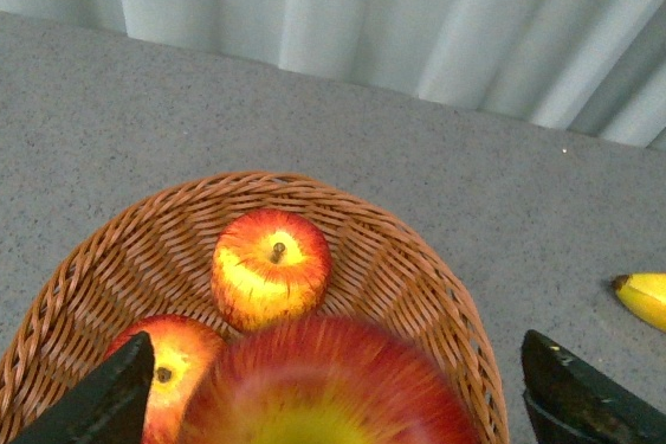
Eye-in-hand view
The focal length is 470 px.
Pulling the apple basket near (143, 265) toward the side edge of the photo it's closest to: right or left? left
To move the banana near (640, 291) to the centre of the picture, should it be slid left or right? left
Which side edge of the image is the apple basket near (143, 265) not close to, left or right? right
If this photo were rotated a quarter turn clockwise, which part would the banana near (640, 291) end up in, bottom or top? bottom
